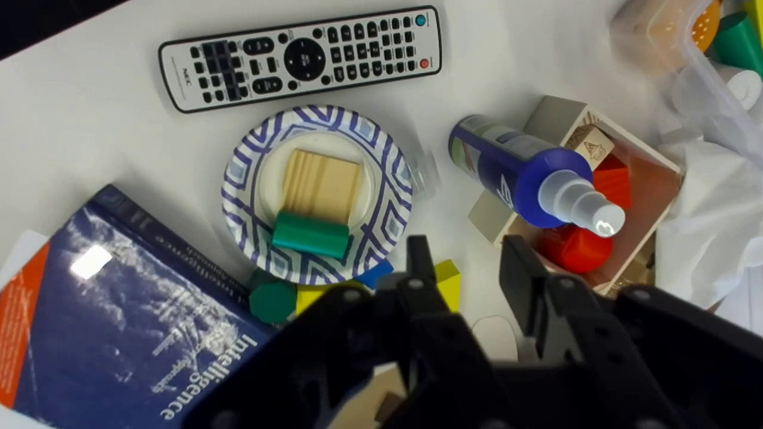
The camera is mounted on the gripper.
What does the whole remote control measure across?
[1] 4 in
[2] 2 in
2
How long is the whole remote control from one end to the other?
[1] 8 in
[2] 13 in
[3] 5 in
1
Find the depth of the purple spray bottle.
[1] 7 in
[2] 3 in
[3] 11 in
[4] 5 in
3
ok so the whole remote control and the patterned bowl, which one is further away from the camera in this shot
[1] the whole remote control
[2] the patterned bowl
2
